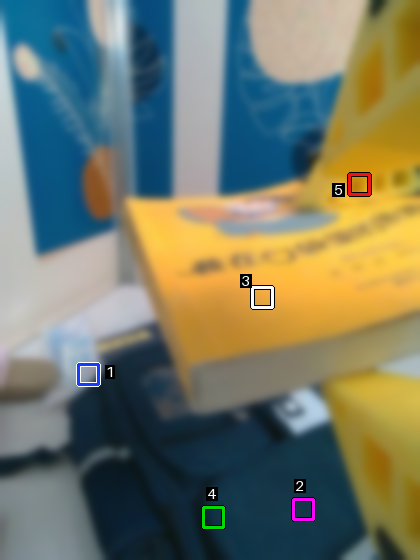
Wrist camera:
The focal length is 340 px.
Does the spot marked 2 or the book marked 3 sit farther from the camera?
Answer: I think the spot marked 2.
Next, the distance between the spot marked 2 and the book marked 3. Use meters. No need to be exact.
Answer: Somewhere around 0.24 m.
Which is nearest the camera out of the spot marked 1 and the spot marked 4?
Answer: Pretty sure it's the spot marked 4.
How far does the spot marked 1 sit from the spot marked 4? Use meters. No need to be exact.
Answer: ~0.30 m
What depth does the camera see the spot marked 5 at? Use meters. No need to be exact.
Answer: The spot marked 5 sits about 0.19 m away.
